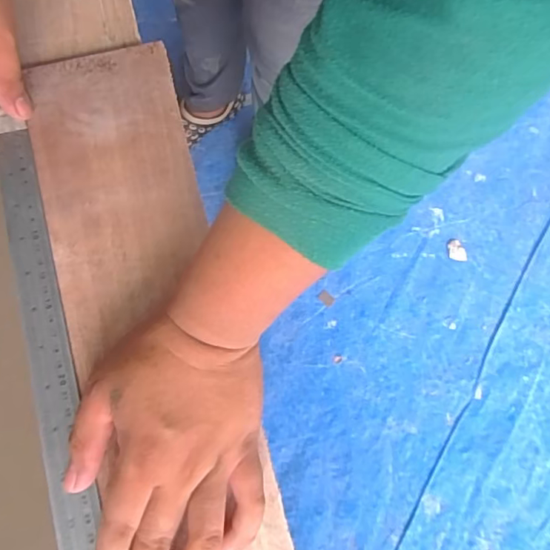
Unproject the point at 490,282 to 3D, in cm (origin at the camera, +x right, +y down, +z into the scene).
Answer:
(40.1, -0.3, 107.8)

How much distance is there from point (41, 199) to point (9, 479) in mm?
181

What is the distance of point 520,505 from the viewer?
1.012 meters

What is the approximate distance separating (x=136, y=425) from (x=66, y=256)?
132mm

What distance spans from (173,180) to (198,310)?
0.126 meters

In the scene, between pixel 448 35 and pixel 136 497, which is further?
pixel 136 497

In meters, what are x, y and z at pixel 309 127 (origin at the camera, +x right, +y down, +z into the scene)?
(0.014, -0.068, 0.226)

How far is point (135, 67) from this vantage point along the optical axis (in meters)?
0.381

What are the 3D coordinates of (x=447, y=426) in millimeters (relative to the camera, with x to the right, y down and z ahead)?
(288, 248, 1015)

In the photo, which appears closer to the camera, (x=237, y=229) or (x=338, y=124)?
(x=338, y=124)

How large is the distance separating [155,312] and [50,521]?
136 mm

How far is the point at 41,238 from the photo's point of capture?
34.6 centimetres

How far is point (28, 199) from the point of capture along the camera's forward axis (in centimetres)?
34.9

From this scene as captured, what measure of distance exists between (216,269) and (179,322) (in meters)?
0.041

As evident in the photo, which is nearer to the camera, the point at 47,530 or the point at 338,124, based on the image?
the point at 338,124

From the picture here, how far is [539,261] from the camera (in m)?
1.103

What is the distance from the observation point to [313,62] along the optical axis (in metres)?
0.220

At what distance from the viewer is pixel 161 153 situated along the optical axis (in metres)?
0.372

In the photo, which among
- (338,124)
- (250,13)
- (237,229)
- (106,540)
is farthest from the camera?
(250,13)

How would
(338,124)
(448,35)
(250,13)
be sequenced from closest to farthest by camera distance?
(448,35), (338,124), (250,13)

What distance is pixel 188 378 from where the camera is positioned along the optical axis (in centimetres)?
29.6

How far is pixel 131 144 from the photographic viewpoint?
1.213 ft

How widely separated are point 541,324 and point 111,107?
95.4 cm
